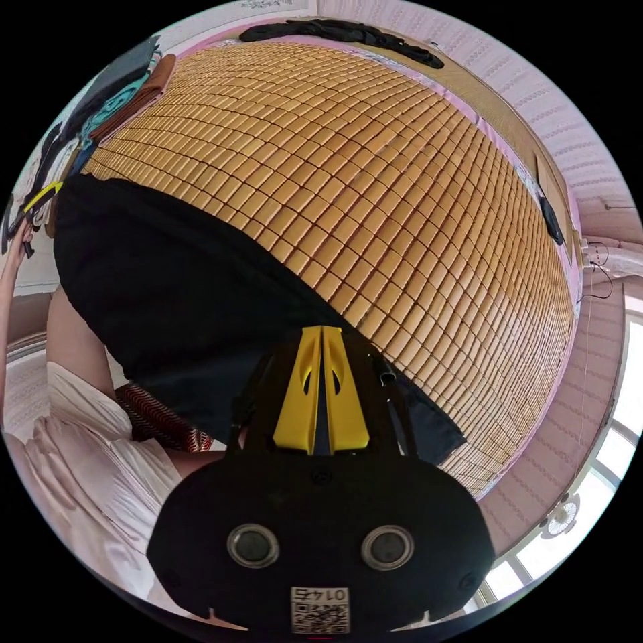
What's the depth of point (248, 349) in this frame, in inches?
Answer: about 8.0 in
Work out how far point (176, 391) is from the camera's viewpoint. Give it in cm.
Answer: about 19.5 cm
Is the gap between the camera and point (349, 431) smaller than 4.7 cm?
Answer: nope
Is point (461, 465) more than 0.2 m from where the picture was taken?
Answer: yep
